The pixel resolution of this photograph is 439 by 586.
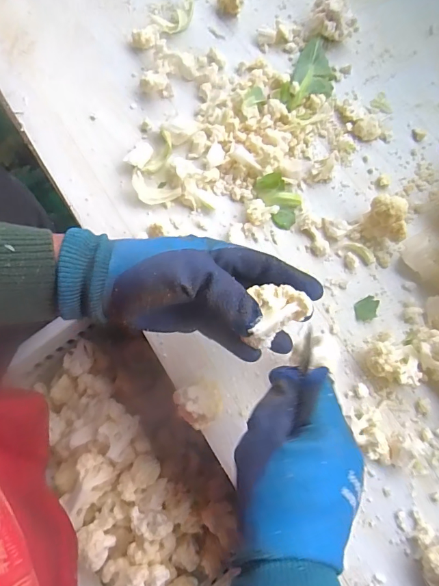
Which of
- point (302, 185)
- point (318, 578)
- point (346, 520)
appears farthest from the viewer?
point (302, 185)

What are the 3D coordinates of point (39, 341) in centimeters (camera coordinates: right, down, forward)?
(-22.2, 6.0, 51.4)

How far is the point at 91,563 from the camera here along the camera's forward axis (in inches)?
17.33

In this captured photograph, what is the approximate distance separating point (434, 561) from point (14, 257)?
16.55 inches

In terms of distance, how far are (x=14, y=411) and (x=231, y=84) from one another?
0.466 meters

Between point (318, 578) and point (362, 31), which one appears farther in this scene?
point (362, 31)

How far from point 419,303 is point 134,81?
444 mm

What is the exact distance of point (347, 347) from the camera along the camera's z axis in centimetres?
43.4

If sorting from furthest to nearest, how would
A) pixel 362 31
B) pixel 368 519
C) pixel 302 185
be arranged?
pixel 362 31 > pixel 302 185 > pixel 368 519

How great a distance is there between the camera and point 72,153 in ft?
1.669

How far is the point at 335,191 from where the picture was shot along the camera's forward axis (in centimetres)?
49.1

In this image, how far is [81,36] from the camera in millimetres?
567

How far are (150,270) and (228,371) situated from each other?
0.166 m

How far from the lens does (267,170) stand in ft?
1.579

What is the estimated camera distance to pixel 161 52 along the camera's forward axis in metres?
0.522

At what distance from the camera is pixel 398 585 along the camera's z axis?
0.368m

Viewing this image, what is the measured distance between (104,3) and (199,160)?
0.954 feet

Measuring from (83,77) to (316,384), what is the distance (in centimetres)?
49.4

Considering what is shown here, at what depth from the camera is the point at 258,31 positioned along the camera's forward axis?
1.798 feet

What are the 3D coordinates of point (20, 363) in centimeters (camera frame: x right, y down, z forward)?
(-24.9, 8.8, 52.2)

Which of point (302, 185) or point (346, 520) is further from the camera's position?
point (302, 185)

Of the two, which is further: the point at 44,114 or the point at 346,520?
the point at 44,114

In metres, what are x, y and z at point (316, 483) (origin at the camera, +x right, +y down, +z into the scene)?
(0.058, 0.114, 0.249)
